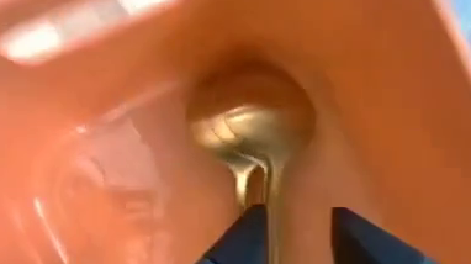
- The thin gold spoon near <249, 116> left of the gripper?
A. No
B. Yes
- B
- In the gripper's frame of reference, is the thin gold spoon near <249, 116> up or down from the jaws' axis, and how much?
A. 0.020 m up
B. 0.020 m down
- A
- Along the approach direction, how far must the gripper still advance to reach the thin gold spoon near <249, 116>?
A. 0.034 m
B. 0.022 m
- A
